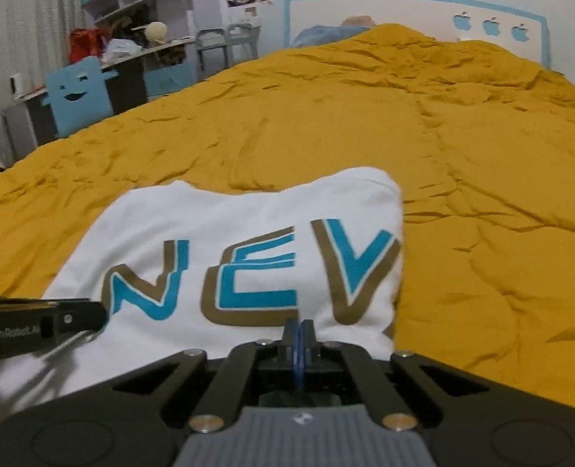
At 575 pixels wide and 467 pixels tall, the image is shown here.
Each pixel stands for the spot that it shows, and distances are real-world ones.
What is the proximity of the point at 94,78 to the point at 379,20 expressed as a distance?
1681 millimetres

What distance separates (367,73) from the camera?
3.628 feet

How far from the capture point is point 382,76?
3.467 ft

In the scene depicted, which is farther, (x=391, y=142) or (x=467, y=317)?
(x=391, y=142)

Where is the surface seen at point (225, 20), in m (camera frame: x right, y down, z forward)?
(-0.447, -1.482, 1.915)

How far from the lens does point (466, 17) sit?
1.303m

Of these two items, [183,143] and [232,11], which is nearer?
[183,143]

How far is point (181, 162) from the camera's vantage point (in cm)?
42.4

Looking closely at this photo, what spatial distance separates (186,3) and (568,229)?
237.0cm

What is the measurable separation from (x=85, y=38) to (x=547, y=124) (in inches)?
114.70

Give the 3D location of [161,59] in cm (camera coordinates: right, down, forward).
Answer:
(-83.8, -114.8, 183.8)

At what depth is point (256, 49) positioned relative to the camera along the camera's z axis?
185.7 cm

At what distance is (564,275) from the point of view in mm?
207

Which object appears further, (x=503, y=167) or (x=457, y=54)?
(x=457, y=54)

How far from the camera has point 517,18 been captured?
115.5cm

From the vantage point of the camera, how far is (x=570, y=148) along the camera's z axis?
0.415m

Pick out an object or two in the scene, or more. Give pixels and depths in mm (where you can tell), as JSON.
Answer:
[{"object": "quilt", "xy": [483, 175], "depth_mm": 350}, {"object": "blue chair", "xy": [78, 87], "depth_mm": 1500}, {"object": "shirt", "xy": [242, 236]}]

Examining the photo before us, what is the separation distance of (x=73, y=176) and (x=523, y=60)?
160.5 centimetres
